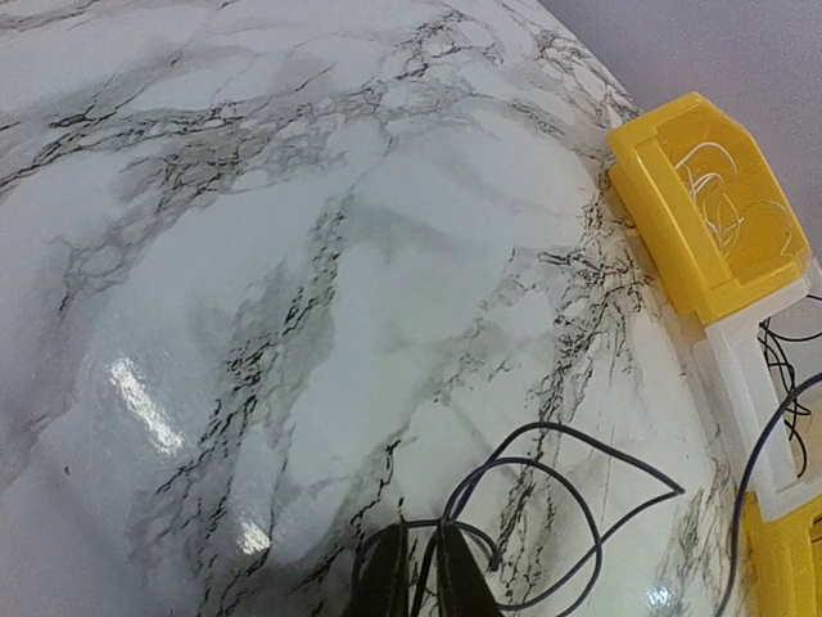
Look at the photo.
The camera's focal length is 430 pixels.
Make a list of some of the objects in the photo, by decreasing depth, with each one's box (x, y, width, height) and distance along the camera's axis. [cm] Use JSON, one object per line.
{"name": "yellow plastic bin", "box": [608, 94, 204, 230], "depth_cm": 27.2}
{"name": "black cable", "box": [714, 373, 108, 244], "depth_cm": 19.6}
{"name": "white plastic bin", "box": [695, 260, 127, 261], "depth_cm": 18.5}

